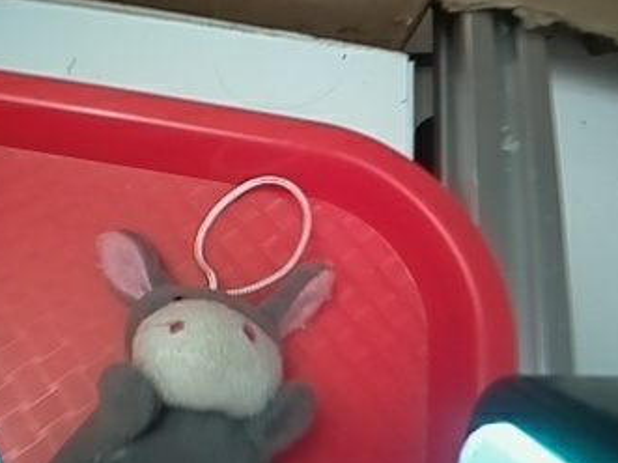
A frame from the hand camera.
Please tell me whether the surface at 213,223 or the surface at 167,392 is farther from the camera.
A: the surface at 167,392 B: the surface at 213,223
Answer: B
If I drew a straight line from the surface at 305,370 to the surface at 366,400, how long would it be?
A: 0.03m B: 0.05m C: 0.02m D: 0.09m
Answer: C
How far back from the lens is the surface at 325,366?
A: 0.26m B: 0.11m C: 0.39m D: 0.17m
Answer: D
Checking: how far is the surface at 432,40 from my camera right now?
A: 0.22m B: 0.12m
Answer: A
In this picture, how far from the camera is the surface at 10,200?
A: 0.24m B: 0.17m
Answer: B
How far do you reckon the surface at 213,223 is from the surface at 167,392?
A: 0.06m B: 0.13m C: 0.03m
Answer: A
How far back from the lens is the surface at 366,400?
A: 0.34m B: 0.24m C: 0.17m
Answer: C
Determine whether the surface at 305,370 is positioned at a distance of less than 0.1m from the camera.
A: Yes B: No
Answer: B
